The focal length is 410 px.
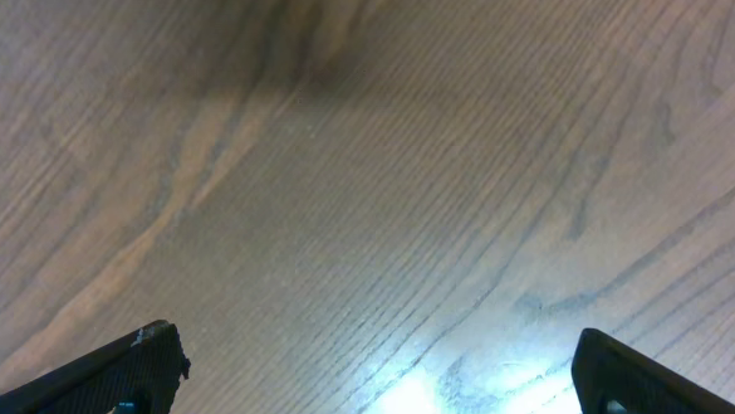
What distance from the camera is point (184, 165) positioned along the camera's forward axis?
24.9cm

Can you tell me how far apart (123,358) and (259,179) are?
0.585 ft

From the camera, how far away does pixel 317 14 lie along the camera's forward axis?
0.240 meters

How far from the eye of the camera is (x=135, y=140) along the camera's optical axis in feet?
0.817

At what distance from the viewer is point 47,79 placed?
249 millimetres

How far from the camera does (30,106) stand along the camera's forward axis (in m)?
0.251

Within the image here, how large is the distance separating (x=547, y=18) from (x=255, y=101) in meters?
0.178

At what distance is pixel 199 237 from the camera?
251mm

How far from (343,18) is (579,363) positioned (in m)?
0.217

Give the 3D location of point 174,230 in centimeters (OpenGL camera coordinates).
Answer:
(-11.9, -1.5, -25.1)

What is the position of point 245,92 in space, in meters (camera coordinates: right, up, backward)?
(-0.073, 0.068, -0.244)

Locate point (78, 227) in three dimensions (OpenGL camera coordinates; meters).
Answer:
(-0.180, -0.013, -0.254)

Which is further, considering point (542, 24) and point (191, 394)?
point (191, 394)

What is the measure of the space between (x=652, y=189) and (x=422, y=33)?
164 millimetres

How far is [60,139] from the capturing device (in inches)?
9.88

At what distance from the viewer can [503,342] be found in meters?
0.247

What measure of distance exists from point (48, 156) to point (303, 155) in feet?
0.522

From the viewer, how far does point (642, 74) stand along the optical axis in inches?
9.24

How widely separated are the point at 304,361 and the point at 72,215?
17.1 centimetres
